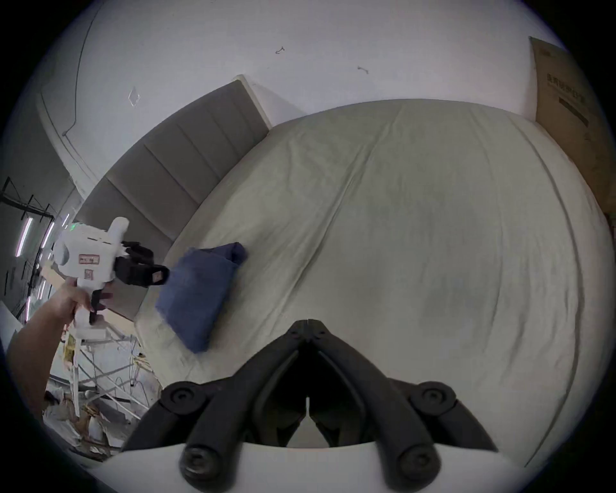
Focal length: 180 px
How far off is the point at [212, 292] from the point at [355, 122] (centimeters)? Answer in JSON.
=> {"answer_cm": 65.0}
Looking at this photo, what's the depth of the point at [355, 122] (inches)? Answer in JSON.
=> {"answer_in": 20.5}
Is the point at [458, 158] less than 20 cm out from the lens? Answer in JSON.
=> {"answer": false}
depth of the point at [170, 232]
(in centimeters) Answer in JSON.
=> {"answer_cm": 51.8}
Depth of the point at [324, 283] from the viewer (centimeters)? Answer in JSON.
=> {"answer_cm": 23.7}
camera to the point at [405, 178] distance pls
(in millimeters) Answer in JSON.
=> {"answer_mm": 288}
